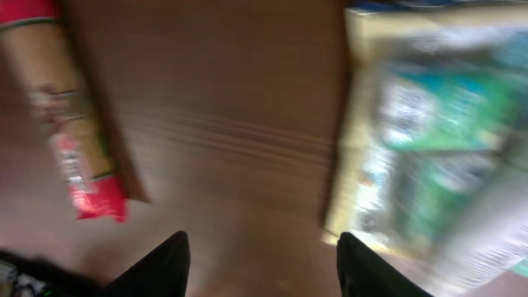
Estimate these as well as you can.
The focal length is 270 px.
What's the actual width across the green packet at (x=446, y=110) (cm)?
5.3 cm
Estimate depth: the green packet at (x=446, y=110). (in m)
0.174 m
